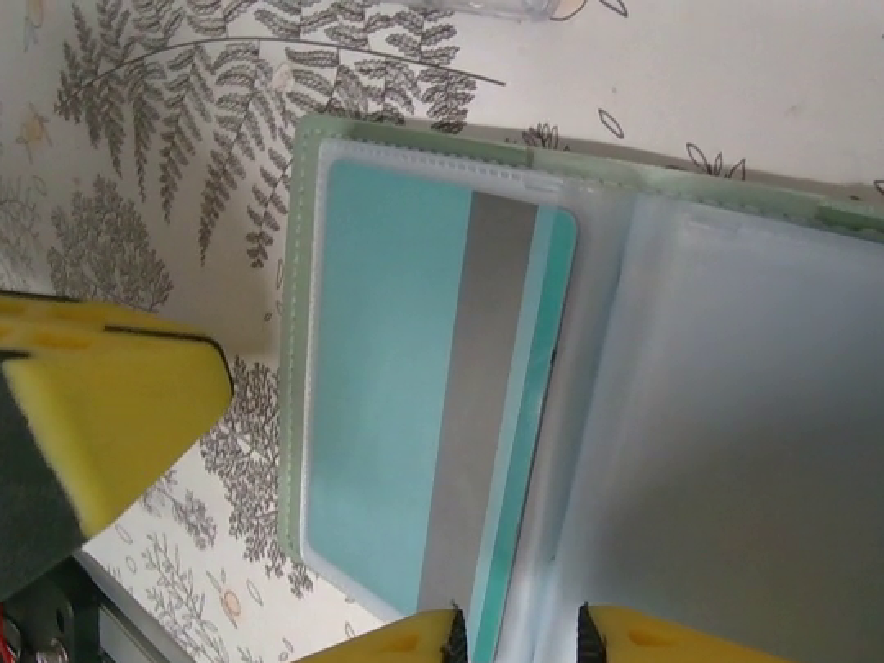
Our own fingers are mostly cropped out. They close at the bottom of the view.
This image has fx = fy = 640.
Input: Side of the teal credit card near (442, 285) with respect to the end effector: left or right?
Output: left
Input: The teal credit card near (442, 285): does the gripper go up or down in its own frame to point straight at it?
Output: up
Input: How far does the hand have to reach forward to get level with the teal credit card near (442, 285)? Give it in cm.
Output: 4.0
